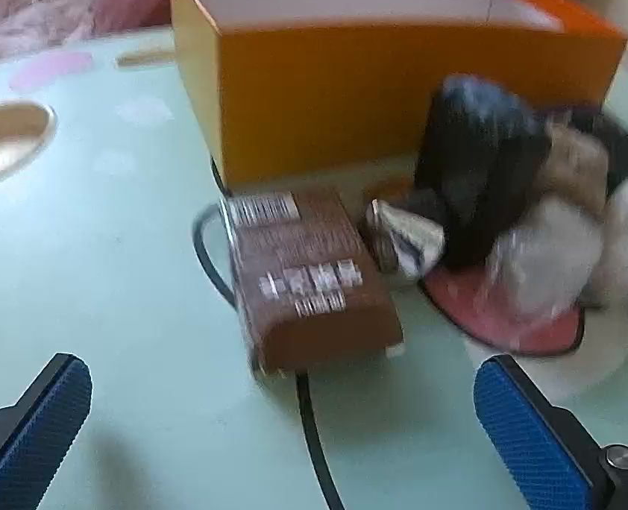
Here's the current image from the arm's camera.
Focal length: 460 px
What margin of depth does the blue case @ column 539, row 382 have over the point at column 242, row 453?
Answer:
I don't see a blue case.
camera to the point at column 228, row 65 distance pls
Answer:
Looks like 13.8 centimetres.
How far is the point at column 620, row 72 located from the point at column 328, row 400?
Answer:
They're about 43.8 centimetres apart.
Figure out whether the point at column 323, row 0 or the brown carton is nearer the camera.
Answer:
The brown carton, by the look of it.
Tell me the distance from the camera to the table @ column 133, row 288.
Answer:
The table @ column 133, row 288 sits about 14.4 centimetres away.
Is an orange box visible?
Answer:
Yes.
